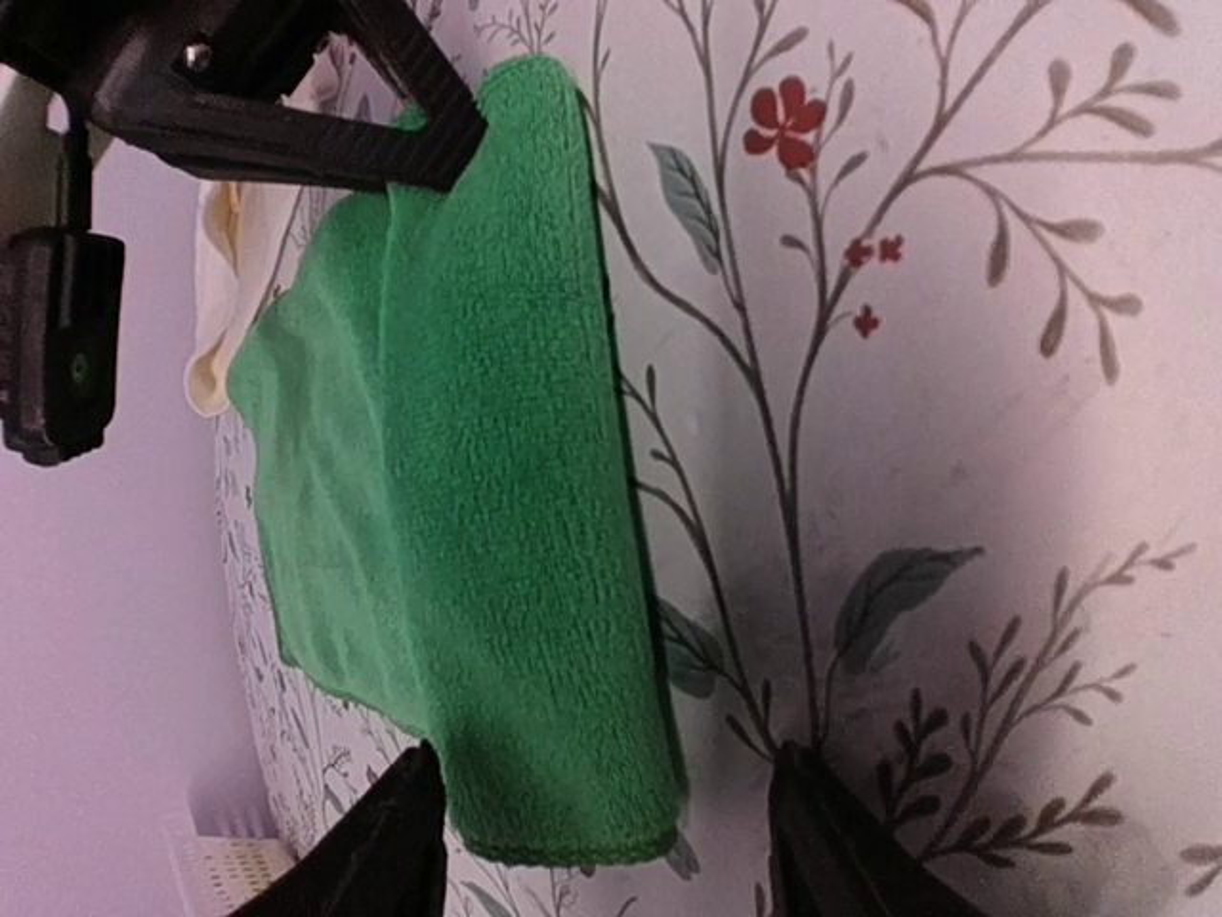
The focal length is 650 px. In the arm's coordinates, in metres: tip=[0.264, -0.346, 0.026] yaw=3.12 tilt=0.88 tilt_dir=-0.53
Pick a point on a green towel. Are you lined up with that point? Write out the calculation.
Green towel: pixel (422, 390)
Spot straight below the gripper: (638, 764)
Gap right in the image ≈ -0.038 m
Gap up in the image ≈ 0.061 m
Image right, in the arm's axes = (cos(yaw), sin(yaw)) = (cos(3.12), sin(3.12)) = (-1.000, 0.022)
Image up, in the arm's axes = (-sin(yaw), cos(yaw)) = (-0.022, -1.000)
Move = gap right · image right + gap up · image up = -0.038 · (-1.000, 0.022) + 0.061 · (-0.022, -1.000) = (0.037, -0.062) m
Target = tip + move = (0.264, -0.346) + (0.037, -0.062) = (0.301, -0.408) m
Distance to move = √(0.037² + (-0.062)²) = 0.072 m
Lined up (within 0.02 m)? 0.072 ≥ 0.02, so no
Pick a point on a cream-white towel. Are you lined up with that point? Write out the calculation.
Cream-white towel: pixel (243, 218)
Spot straight below the gripper: (638, 764)
Gap right in the image ≈ -0.350 m
Gap up in the image ≈ 0.182 m
Image right, in the arm's axes = (cos(yaw), sin(yaw)) = (cos(3.12), sin(3.12)) = (-1.000, 0.022)
Image up, in the arm's axes = (-sin(yaw), cos(yaw)) = (-0.022, -1.000)
Move = gap right · image right + gap up · image up = -0.350 · (-1.000, 0.022) + 0.182 · (-0.022, -1.000) = (0.346, -0.190) m
Target = tip + move = (0.264, -0.346) + (0.346, -0.190) = (0.610, -0.536) m
Distance to move = √(0.346² + (-0.190)²) = 0.395 m
Lined up (within 0.02 m)? 0.395 ≥ 0.02, so no
